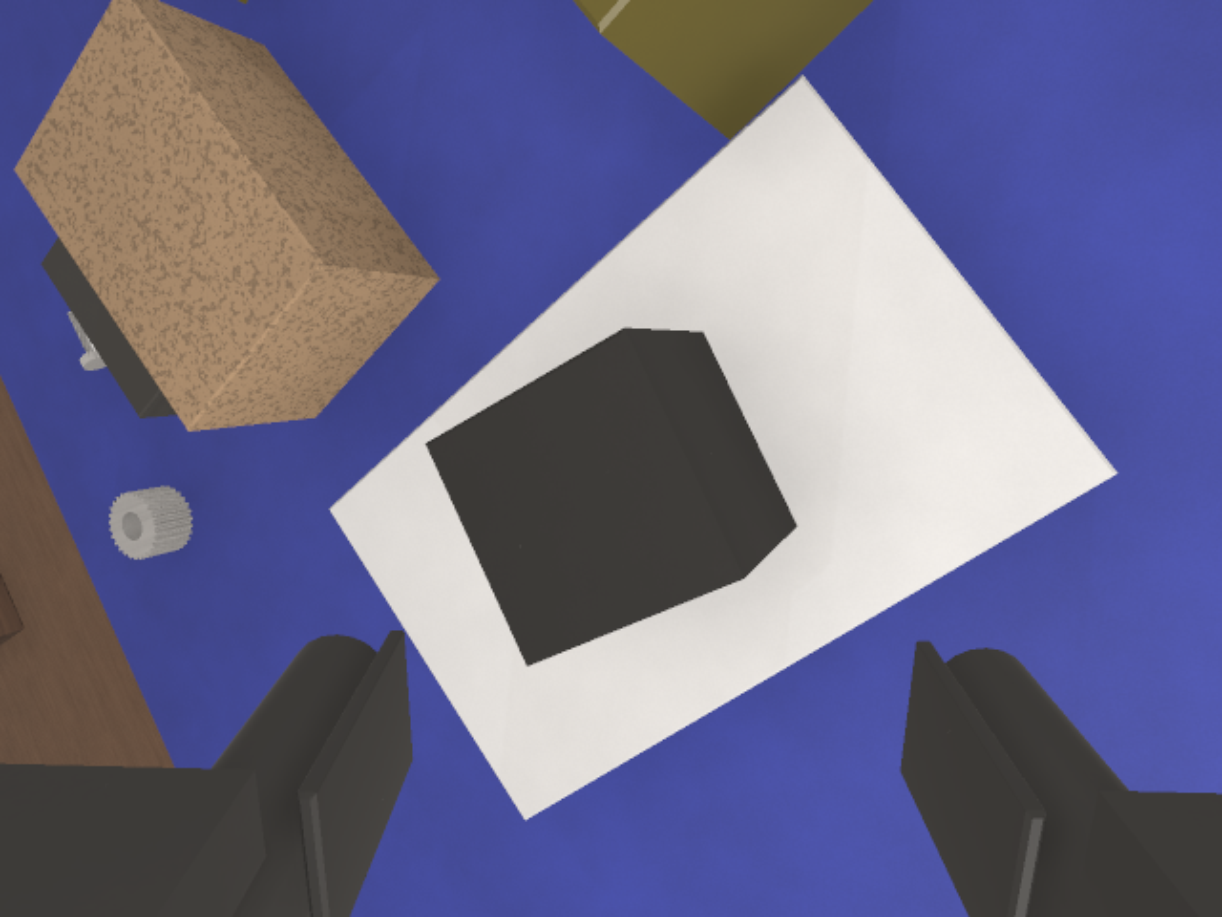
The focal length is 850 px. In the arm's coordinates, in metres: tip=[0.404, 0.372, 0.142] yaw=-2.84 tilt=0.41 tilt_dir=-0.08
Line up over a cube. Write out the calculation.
Cube: at (611, 490)
Spot straight below the gripper: (818, 522)
Gap right in the picture ≈ -0.034 m
Gap up in the picture ≈ 0.015 m
Picture right, in the arm's axes = (cos(yaw), sin(yaw)) = (cos(-2.84), sin(-2.84)) = (-0.955, -0.297)
Picture up, in the arm's axes = (-sin(yaw), cos(yaw)) = (0.297, -0.955)
Move = gap right × picture right + gap up × picture up = -0.034 × (-0.955, -0.297) + 0.015 × (0.297, -0.955) = (0.037, -0.004) m
New position = tip + move = (0.404, 0.372) + (0.037, -0.004) = (0.441, 0.368) m
Length of the move = √(0.037² + (-0.004)²) = 0.037 m
Lined up to begin with (within 0.02 m)? 0.037 ≥ 0.02, so no
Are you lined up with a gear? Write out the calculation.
Gear: at (149, 522)
Spot straight below the gripper: (818, 522)
Gap right in the picture ≈ -0.269 m
Gap up in the picture ≈ -0.030 m
Picture right, in the arm's axes = (cos(yaw), sin(yaw)) = (cos(-2.84), sin(-2.84)) = (-0.955, -0.297)
Picture up, in the arm's axes = (-sin(yaw), cos(yaw)) = (0.297, -0.955)
Move = gap right × picture right + gap up × picture up = -0.269 × (-0.955, -0.297) + (-0.030) × (0.297, -0.955) = (0.248, 0.109) m
New position = tip + move = (0.404, 0.372) + (0.248, 0.109) = (0.652, 0.481) m
Length of the move = √(0.248² + 0.109²) = 0.271 m
Lined up (within 0.02 m)? 0.271 ≥ 0.02, so no
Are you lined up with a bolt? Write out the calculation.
Bolt: at (90, 356)
Spot straight below the gripper: (818, 522)
Gap right in the picture ≈ -0.308 m
Gap up in the picture ≈ 0.036 m
Picture right, in the arm's axes = (cos(yaw), sin(yaw)) = (cos(-2.84), sin(-2.84)) = (-0.955, -0.297)
Picture up, in the arm's axes = (-sin(yaw), cos(yaw)) = (0.297, -0.955)
Move = gap right × picture right + gap up × picture up = -0.308 × (-0.955, -0.297) + 0.036 × (0.297, -0.955) = (0.305, 0.057) m
New position = tip + move = (0.404, 0.372) + (0.305, 0.057) = (0.709, 0.429) m
Length of the move = √(0.305² + 0.057²) = 0.310 m
Lined up (within 0.02 m)? 0.310 ≥ 0.02, so no
